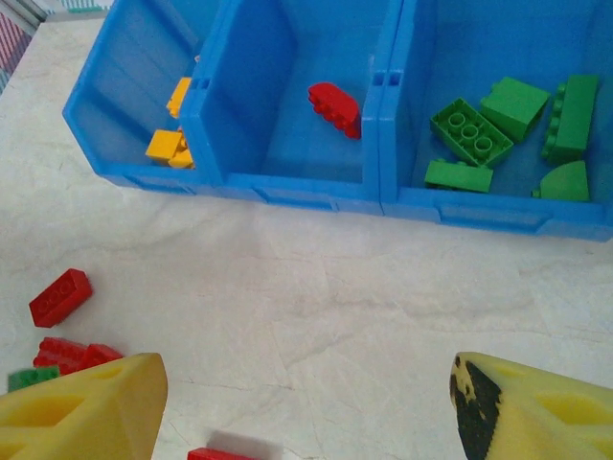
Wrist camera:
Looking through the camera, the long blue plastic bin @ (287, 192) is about 31.9 cm away.
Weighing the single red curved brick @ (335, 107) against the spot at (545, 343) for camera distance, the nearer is the spot at (545, 343).
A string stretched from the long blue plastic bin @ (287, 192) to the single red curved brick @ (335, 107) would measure 9.7 cm.
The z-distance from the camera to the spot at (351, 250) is 33.8 cm.
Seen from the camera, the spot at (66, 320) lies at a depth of 41.8 cm.
